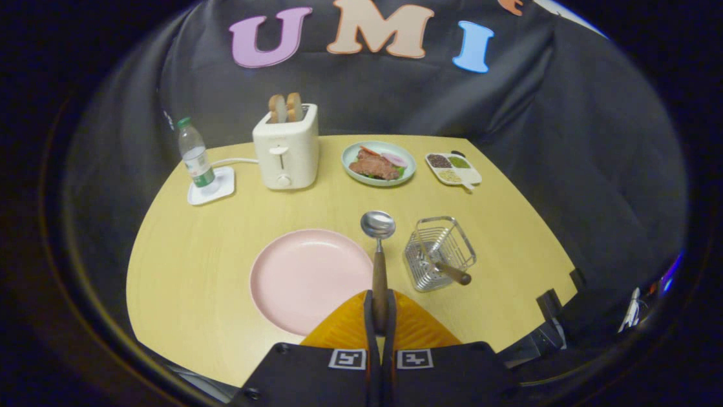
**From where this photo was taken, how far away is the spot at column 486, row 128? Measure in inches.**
~32.6 inches

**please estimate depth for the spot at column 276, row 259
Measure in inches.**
~12.9 inches

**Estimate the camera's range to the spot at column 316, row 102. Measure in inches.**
~26.9 inches

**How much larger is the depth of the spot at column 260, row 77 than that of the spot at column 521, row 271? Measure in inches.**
~8.7 inches

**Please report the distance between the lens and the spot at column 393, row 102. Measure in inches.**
~28.4 inches

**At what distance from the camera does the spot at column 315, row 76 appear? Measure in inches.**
~23.8 inches

